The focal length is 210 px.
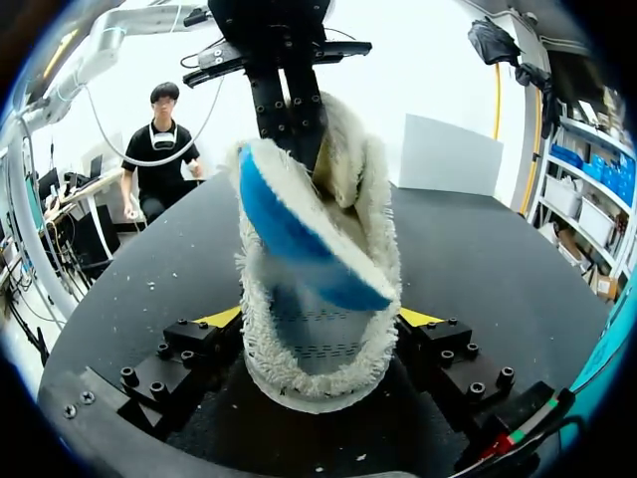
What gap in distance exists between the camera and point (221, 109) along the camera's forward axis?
48.30 inches

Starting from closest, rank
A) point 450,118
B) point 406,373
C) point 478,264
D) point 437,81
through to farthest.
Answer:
point 406,373
point 478,264
point 437,81
point 450,118

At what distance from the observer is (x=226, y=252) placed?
0.602 ft

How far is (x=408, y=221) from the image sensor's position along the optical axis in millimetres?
245

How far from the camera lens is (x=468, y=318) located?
11.5 centimetres

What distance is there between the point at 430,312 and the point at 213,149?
5.627ft

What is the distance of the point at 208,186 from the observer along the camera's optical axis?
0.377 m

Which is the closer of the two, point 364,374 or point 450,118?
point 364,374

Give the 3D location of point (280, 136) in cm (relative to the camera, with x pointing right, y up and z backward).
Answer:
(-2.4, 6.1, -11.8)

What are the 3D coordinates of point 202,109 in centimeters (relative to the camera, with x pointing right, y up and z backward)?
(-88.5, 96.6, -119.8)

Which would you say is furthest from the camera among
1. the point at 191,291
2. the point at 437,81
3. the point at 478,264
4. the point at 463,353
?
the point at 437,81

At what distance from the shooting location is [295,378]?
69 mm

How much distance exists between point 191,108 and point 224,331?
177.3cm

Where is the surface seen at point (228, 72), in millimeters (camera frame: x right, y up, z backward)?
(-63, 113, -102)

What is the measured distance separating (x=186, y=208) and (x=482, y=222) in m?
0.460

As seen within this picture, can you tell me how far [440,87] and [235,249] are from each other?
1.640 metres

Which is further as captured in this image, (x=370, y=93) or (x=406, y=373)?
(x=370, y=93)

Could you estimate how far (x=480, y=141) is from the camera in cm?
31.4

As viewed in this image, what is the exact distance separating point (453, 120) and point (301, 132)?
1664 mm

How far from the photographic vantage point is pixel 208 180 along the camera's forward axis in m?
0.421

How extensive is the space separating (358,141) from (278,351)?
10.7 cm

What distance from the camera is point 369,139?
4.09 inches

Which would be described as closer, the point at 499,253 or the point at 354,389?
the point at 354,389
